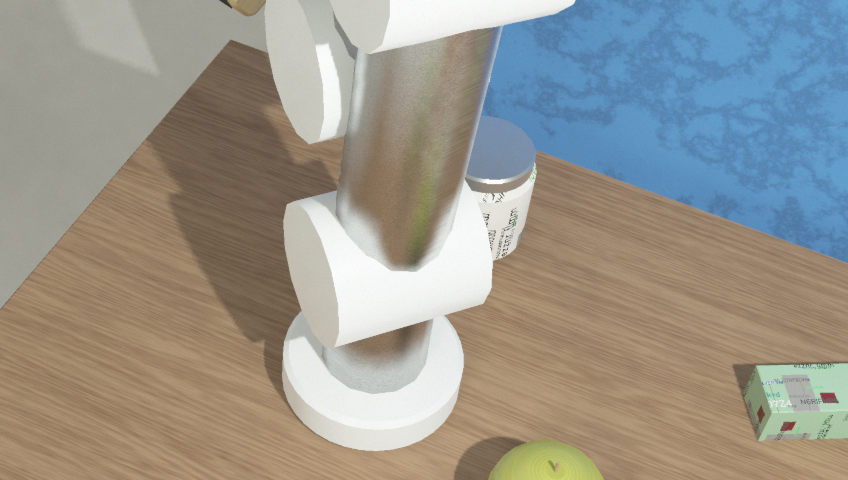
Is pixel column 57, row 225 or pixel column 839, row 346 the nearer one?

pixel column 839, row 346

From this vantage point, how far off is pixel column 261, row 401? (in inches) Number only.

39.8

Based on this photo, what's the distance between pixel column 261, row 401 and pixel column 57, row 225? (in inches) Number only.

39.7

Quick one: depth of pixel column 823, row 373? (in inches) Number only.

40.7

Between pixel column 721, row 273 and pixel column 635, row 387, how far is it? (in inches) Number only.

5.9

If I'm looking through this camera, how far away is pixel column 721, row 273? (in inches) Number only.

45.1

